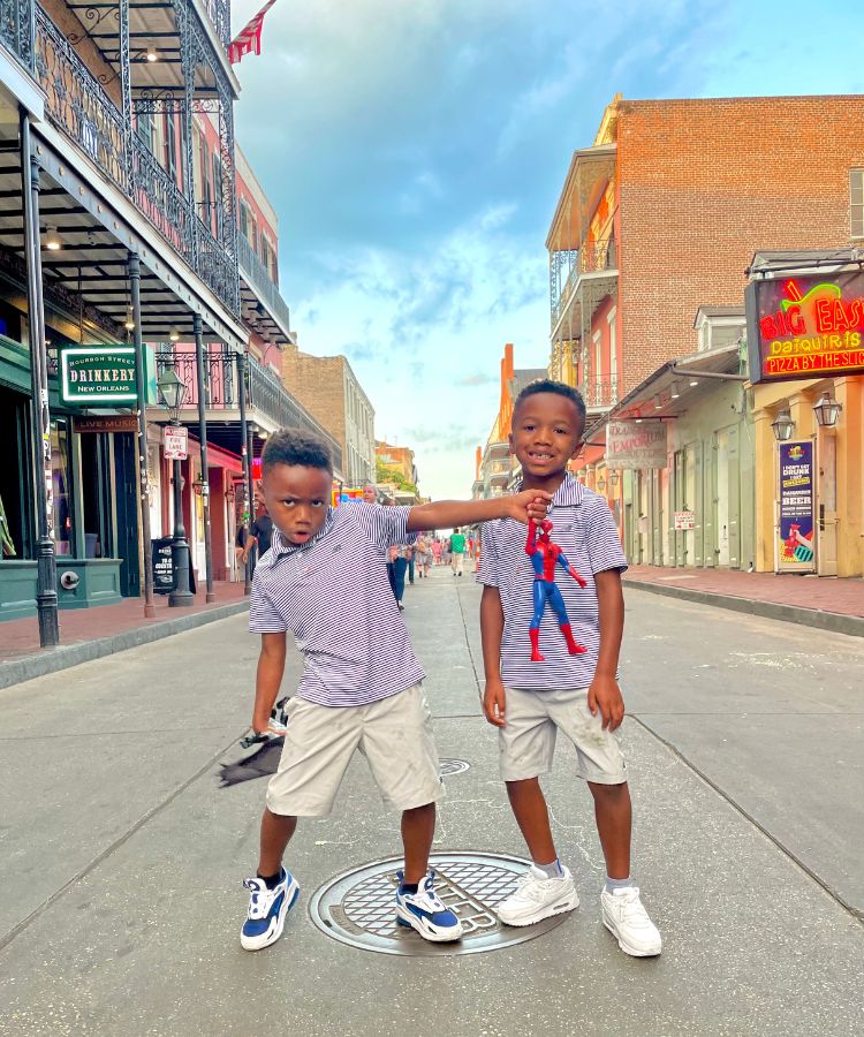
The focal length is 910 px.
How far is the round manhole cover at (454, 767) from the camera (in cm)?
445.3
